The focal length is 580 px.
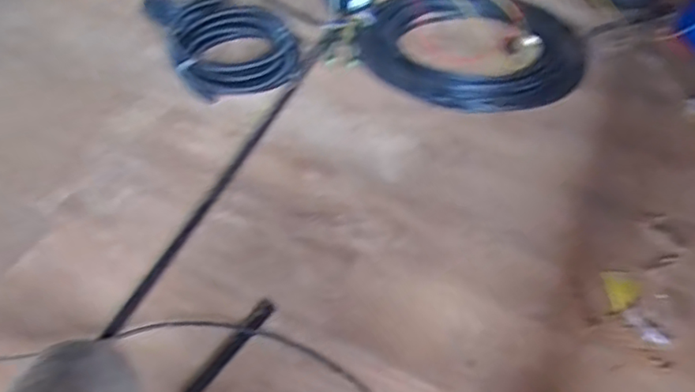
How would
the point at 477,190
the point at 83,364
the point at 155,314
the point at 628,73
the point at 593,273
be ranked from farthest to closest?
1. the point at 628,73
2. the point at 477,190
3. the point at 593,273
4. the point at 155,314
5. the point at 83,364

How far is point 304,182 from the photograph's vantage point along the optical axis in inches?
42.04

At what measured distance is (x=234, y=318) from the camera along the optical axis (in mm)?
888

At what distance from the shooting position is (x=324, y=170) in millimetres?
1089

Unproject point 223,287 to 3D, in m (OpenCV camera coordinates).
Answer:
(-0.196, 0.143, 0.899)

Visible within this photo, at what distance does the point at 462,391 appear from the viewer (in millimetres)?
841

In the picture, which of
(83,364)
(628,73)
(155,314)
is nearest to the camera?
(83,364)

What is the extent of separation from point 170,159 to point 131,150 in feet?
0.251

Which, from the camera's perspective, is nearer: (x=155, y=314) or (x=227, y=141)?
(x=155, y=314)

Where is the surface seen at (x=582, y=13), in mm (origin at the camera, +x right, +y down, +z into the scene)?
(567, -442, 1448)

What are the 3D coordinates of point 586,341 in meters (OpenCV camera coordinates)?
(0.364, 0.222, 0.901)

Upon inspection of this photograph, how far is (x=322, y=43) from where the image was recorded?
128.3 centimetres

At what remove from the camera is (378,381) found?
32.83 inches

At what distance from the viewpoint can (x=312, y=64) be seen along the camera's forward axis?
1266 mm

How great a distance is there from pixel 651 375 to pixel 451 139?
533mm

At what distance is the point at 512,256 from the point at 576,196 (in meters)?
0.204

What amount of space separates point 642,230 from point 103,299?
0.925 metres

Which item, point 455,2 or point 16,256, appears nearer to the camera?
point 16,256

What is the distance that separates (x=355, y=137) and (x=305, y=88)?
0.163 meters

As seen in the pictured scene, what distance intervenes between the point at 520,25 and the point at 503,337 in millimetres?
767

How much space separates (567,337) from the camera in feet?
2.966

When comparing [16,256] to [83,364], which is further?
[16,256]

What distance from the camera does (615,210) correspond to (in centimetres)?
108.0
